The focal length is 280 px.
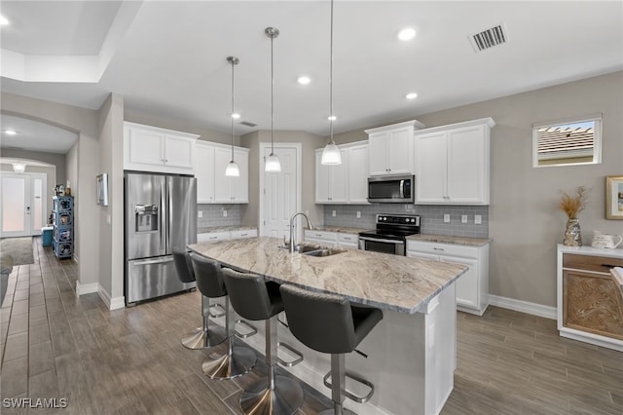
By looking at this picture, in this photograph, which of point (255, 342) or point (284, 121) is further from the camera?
point (284, 121)

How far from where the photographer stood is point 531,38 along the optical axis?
240 cm

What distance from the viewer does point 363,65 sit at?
9.46ft

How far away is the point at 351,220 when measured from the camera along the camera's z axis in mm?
5406

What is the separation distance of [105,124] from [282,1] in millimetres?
3191

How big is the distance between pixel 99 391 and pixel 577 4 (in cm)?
449

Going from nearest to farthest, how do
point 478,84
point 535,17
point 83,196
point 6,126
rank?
point 535,17, point 478,84, point 83,196, point 6,126

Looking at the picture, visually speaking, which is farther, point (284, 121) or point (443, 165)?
point (284, 121)

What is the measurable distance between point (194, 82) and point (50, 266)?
18.6ft

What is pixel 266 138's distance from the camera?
17.6 ft

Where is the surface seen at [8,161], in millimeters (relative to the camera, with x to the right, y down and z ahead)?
(-9134, -1393, 8398)

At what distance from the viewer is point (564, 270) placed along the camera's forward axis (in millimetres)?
2863

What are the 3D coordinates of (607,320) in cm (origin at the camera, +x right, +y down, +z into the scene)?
(281, 107, 264)

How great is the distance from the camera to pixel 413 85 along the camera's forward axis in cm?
336

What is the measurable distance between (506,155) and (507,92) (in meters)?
0.79

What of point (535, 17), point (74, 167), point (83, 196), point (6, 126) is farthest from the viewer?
point (74, 167)

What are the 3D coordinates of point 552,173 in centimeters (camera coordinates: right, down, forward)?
(290, -40, 335)

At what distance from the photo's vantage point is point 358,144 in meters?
4.89

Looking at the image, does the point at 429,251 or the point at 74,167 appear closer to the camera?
the point at 429,251

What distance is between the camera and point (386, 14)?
2.11m

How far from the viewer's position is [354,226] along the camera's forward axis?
5.35 metres

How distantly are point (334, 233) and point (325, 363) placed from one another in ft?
9.90

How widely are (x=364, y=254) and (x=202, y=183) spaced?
3.46 m
